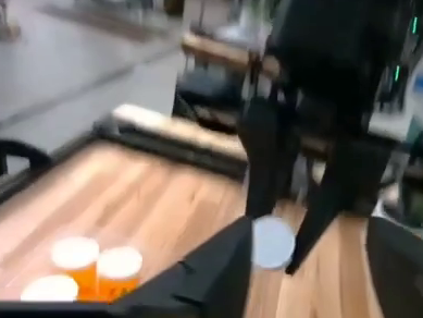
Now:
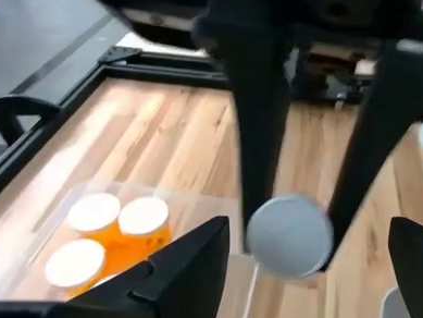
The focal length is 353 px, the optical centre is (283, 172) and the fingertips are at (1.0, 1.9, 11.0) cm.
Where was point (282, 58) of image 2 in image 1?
[284, 145]
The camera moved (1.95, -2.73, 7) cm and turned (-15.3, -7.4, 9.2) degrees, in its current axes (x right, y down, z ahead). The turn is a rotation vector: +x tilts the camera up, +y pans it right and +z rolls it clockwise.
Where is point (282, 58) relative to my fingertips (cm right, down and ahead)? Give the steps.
In image 1: (284, 145)
Lens distortion: small
With the camera's turn undone = (284, 145) rotated by (15.3, 7.4, -9.2) degrees = (319, 42)
Shift in x = 319 − 282 = 37 px
Pixels from centre = 319 − 283 = 36 px
Depth = (focal length × move right − pixels from centre × move ahead) ÷ shift = (353 × 1.95 − 36 × 7) ÷ 37 = (688.35 − 252) ÷ 37 = 436.35 ÷ 37 = 11.8 cm
Right of the camera = (x − centre x) × depth ÷ focal length = (282 − 283) × 11.8 ÷ 353 = 0.0 cm
Down from the camera = (y − centre y) × depth ÷ focal length = (58 − 172) × 11.8 ÷ 353 = -3.8 cm
Offset = (right, down, depth) − fingertips = (0.0, -3.8, 11.8) − (1.0, 1.9, 11.0) = (-1.0, -5.7, 0.8) cm
If I closed now, would that point be between the fingertips? no
